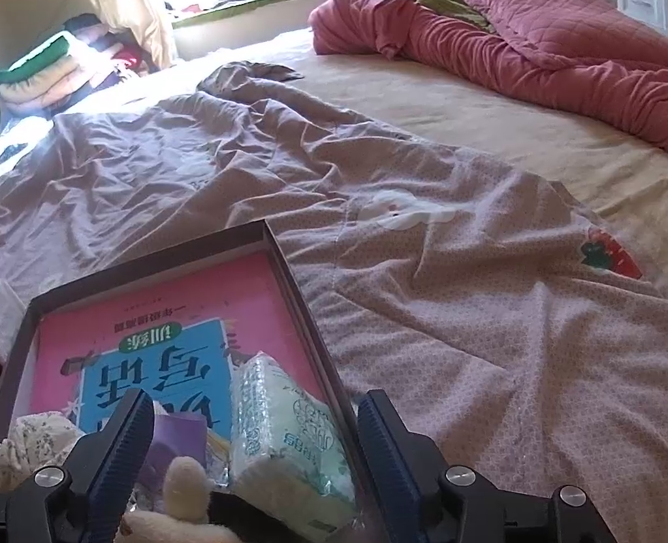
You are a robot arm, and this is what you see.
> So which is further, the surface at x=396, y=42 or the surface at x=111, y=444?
the surface at x=396, y=42
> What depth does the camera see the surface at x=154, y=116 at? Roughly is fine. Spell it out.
seven hundred sixty-five millimetres
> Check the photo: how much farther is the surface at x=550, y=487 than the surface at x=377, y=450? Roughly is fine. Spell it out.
sixty-two millimetres
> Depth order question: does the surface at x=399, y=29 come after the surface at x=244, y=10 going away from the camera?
nope
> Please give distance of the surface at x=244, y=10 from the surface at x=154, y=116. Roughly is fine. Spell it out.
two thousand two hundred forty-seven millimetres
